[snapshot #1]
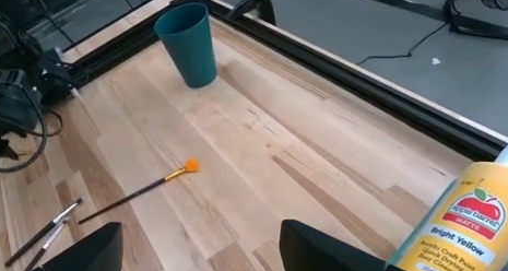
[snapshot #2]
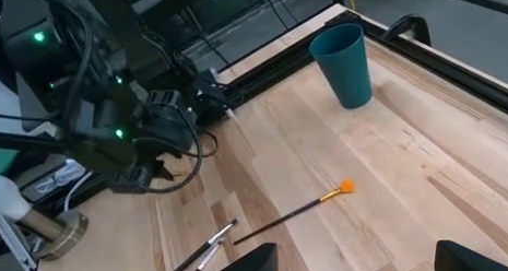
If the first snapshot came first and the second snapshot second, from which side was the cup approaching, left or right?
left

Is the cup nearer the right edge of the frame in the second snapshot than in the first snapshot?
yes

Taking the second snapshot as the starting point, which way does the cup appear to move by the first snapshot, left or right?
left

